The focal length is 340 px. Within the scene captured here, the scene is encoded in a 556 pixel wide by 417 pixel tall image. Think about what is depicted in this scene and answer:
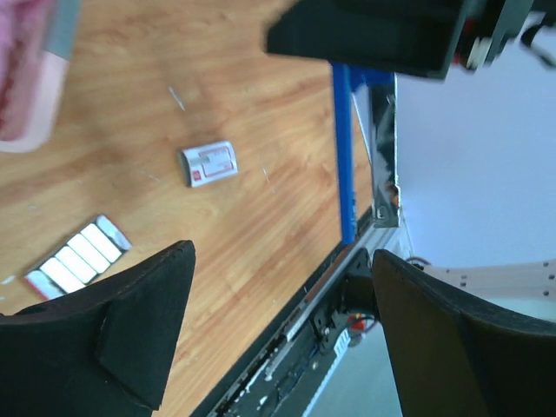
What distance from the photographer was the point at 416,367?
0.324 feet

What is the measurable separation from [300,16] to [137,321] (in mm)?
135

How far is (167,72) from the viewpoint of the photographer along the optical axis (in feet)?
1.15

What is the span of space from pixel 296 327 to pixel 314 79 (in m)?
0.39

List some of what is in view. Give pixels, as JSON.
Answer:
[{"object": "stapler", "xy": [346, 148]}]

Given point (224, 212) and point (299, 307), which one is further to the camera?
point (299, 307)

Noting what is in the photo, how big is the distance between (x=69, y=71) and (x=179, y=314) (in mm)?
256

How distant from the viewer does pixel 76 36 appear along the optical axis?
0.29 m

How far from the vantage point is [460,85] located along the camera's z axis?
620mm

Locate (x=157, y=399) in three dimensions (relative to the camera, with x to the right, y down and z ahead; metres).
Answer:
(-0.042, 0.062, 0.111)

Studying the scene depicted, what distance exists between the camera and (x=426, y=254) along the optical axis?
0.84m

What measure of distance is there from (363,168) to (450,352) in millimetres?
612

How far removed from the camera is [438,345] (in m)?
0.09

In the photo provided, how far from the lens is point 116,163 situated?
1.006 feet

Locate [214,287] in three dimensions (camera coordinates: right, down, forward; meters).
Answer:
(-0.078, 0.086, 0.382)

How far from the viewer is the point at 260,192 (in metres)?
0.45

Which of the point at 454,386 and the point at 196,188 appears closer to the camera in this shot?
the point at 454,386
